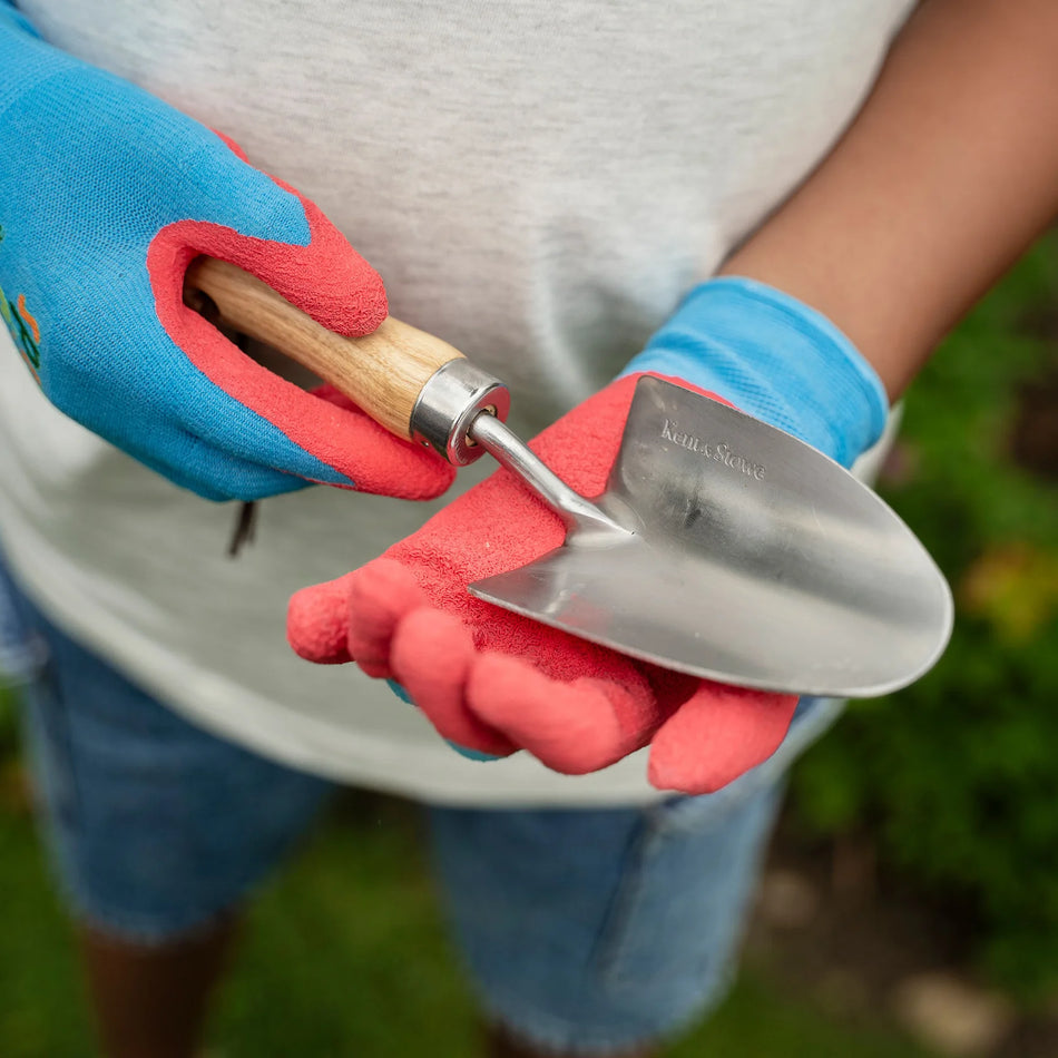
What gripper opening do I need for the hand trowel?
approx. 8.2cm
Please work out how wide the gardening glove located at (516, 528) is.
approx. 11.7cm
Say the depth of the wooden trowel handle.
approx. 52.3cm
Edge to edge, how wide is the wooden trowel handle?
approx. 2.9cm
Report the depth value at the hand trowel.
approx. 51.7cm
